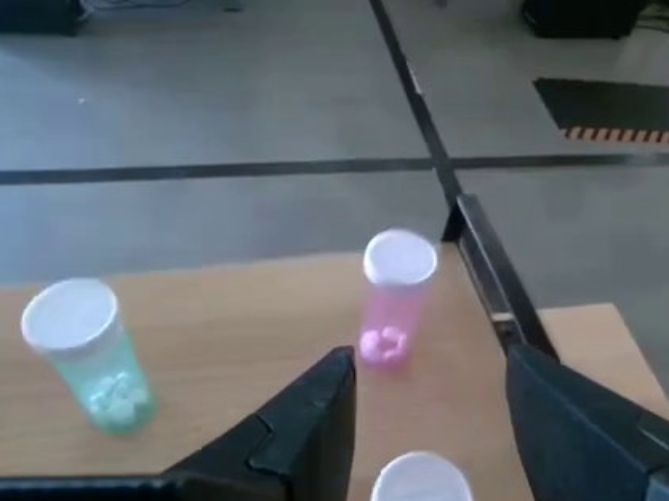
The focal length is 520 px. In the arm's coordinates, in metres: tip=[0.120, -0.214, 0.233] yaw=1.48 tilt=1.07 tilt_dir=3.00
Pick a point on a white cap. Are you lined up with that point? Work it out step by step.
White cap: pixel (421, 498)
Going straight down, the gripper lands at: (415, 448)
Error right in the picture ≈ 0.001 m
Error up in the picture ≈ -0.014 m
Picture right, in the arm's axes = (cos(yaw), sin(yaw)) = (cos(1.48), sin(1.48)) = (0.091, 0.996)
Picture up, in the arm's axes = (-sin(yaw), cos(yaw)) = (-0.996, 0.091)
Move = error right × picture right + error up × picture up = 0.001 × (0.091, 0.996) + (-0.014) × (-0.996, 0.091) = (0.014, 0.000) m
New position = tip + move = (0.120, -0.214) + (0.014, 0.000) = (0.134, -0.214) m
Length of the move = √(0.014² + 0.000²) = 0.014 m
Lined up (within 0.02 m)? 0.014 < 0.02, so yes
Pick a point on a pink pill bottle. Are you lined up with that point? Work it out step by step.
Pink pill bottle: pixel (400, 255)
Going straight down, the gripper lands at: (415, 448)
Error right in the picture ≈ -0.003 m
Error up in the picture ≈ 0.072 m
Picture right, in the arm's axes = (cos(yaw), sin(yaw)) = (cos(1.48), sin(1.48)) = (0.091, 0.996)
Picture up, in the arm's axes = (-sin(yaw), cos(yaw)) = (-0.996, 0.091)
Move = error right × picture right + error up × picture up = -0.003 × (0.091, 0.996) + 0.072 × (-0.996, 0.091) = (-0.072, 0.004) m
New position = tip + move = (0.120, -0.214) + (-0.072, 0.004) = (0.048, -0.210) m
Length of the move = √((-0.072)² + 0.004²) = 0.072 m
Lined up (within 0.02 m)? 0.072 ≥ 0.02, so no
